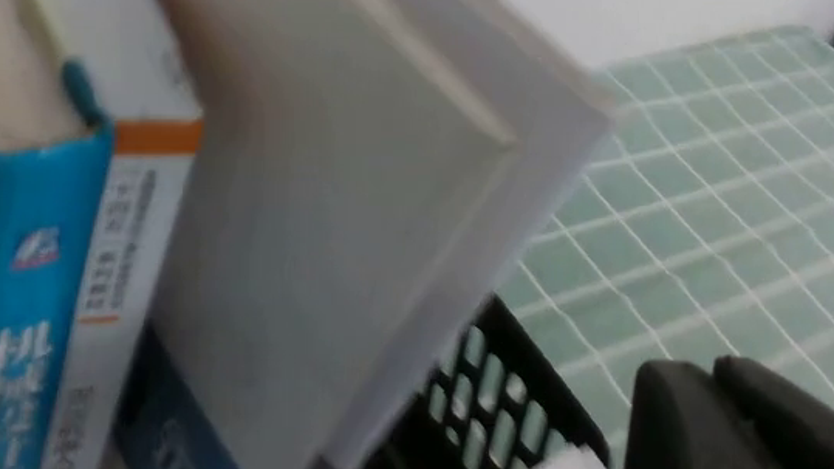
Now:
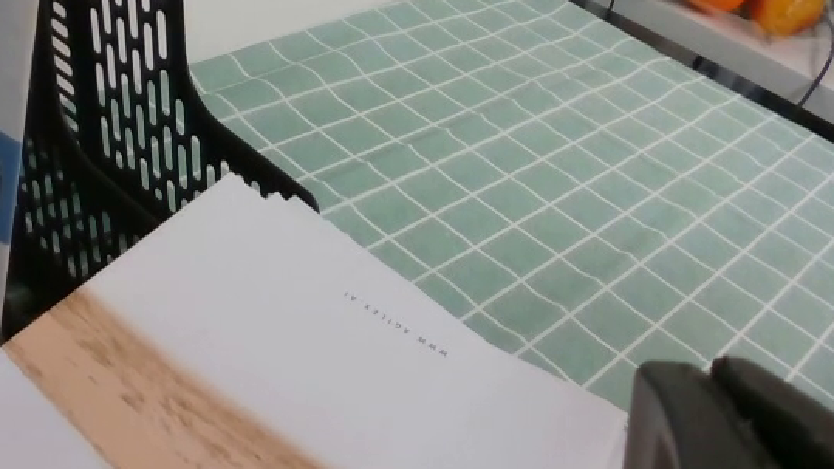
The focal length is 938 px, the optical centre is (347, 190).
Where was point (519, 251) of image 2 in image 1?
out of view
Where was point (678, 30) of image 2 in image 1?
out of view
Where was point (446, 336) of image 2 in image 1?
out of view
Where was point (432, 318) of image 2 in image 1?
out of view
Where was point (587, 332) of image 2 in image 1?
out of view
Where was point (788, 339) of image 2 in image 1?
out of view
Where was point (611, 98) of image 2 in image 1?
out of view
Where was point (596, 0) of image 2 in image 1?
out of view
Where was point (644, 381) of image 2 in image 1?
on the gripper
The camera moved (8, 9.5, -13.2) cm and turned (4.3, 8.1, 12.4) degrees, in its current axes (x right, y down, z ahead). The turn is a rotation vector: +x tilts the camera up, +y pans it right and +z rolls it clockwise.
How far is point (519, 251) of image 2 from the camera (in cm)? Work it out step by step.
Same point in image 1: out of view, so can't triangulate
Depth by eye ≈ 64.9 cm
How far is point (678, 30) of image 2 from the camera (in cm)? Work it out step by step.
Same point in image 1: out of view, so can't triangulate
Depth by eye ≈ 101.6 cm
